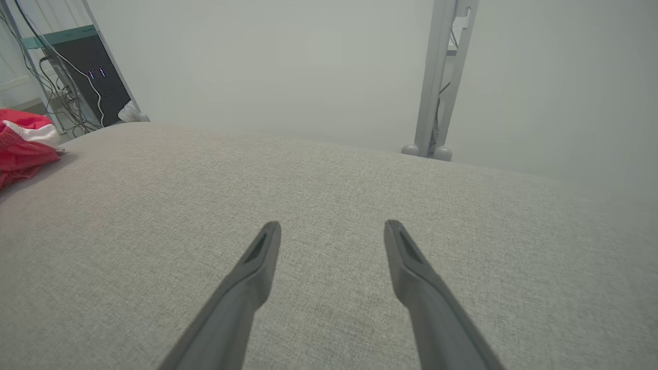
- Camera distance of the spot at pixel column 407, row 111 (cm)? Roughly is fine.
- Its depth is about 57 cm.
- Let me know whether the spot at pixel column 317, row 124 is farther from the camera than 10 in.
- yes
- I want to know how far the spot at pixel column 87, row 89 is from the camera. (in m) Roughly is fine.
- It's about 1.40 m away.
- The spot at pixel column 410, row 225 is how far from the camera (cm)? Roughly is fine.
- The camera is 22 cm from the spot at pixel column 410, row 225.
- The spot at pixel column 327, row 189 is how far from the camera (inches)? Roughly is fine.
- Depth: 10 in.
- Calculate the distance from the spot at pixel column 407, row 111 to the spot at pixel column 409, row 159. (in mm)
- Roughly 286 mm.
